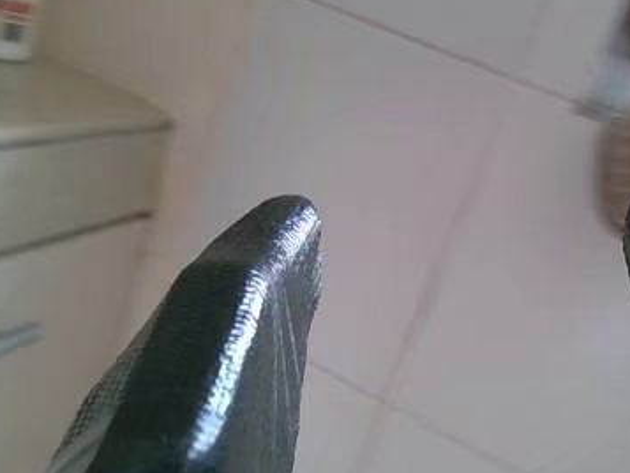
<question>How far from the camera would you say pixel (412, 142) is? Tell me briefly.</question>
<answer>Measured from the camera, pixel (412, 142) is 49.6 centimetres away.</answer>
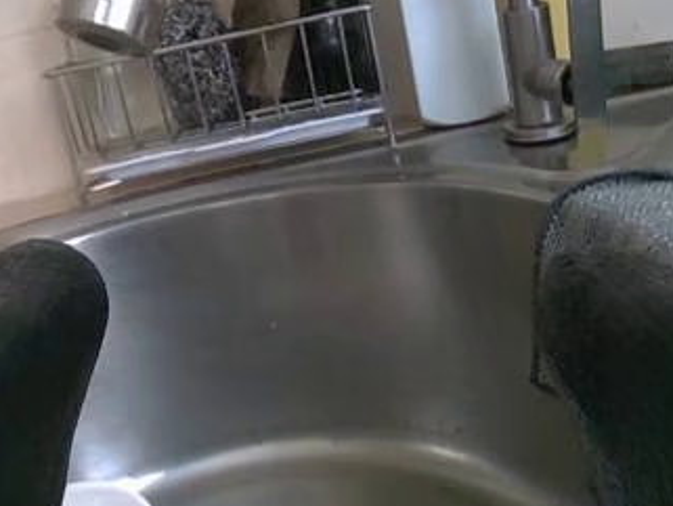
<question>How far from the camera would you say pixel (292, 200) is? Tell me briefly.</question>
<answer>Measured from the camera, pixel (292, 200) is 49.7 centimetres away.</answer>
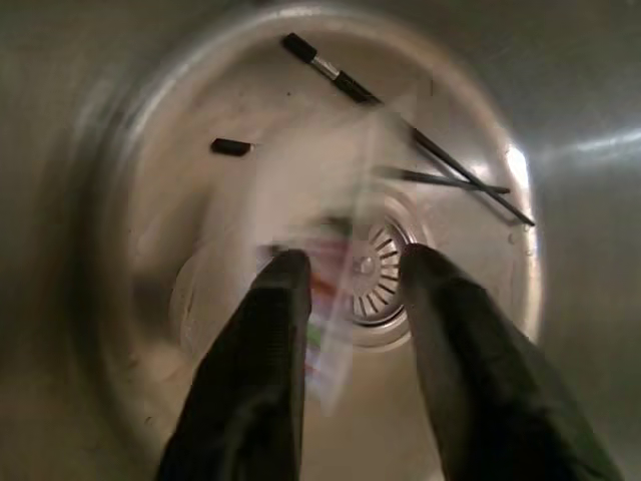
<question>How far from the camera would you say pixel (490, 306) is? Tell me briefly.</question>
<answer>Measured from the camera, pixel (490, 306) is 8.4 centimetres away.</answer>
